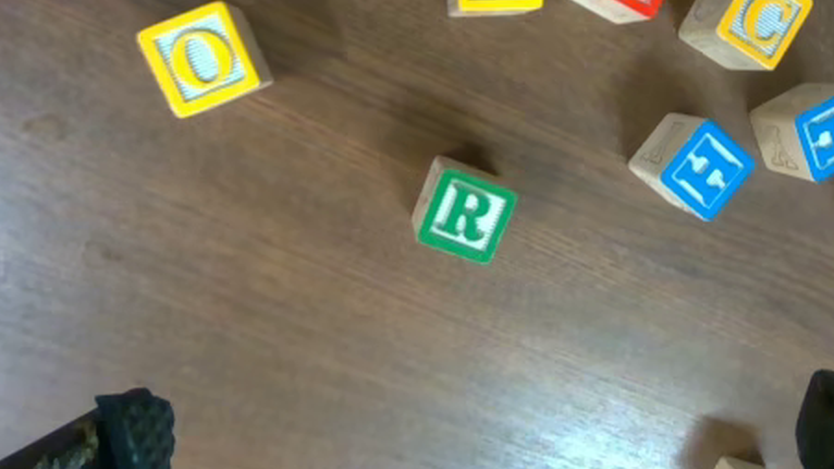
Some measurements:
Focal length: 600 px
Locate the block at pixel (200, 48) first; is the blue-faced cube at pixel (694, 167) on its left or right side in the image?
right
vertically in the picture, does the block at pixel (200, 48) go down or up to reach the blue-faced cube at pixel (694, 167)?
down
